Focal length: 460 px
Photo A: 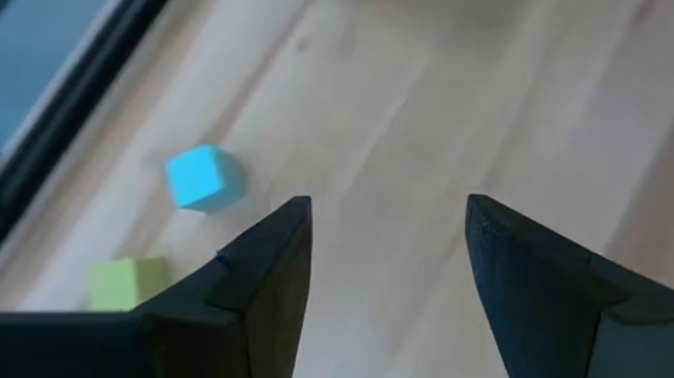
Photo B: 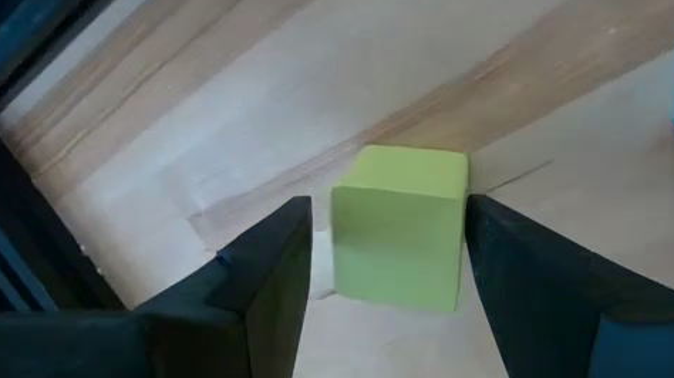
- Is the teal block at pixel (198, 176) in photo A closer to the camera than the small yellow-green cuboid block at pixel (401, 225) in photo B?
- No
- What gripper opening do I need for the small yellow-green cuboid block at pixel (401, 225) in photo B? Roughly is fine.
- Around 3 cm
